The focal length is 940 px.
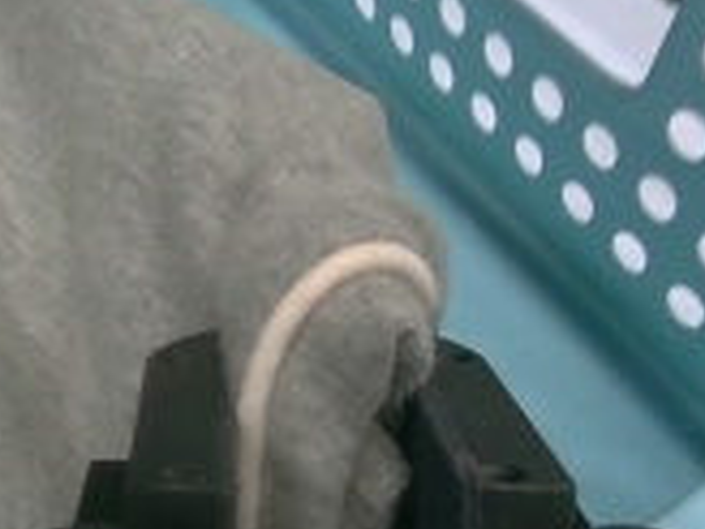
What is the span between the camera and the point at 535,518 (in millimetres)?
75

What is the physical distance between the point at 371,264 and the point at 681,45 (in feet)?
0.29

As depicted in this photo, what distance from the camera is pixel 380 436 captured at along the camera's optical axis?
0.300ft

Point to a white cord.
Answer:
(303, 303)

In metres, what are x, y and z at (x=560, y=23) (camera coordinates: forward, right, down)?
(0.181, 0.037, -0.043)

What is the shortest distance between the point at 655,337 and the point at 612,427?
20 mm

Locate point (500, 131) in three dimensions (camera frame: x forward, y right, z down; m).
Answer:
(0.209, 0.031, -0.028)

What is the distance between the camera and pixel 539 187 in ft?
0.67

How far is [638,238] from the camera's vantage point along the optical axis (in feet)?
0.61

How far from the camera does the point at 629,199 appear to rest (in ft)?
0.60

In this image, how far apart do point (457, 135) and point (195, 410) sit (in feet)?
0.49

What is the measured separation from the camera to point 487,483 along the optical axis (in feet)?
0.24

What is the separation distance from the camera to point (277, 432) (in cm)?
9.0

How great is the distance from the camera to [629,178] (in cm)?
18.1

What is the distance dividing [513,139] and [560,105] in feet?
0.06
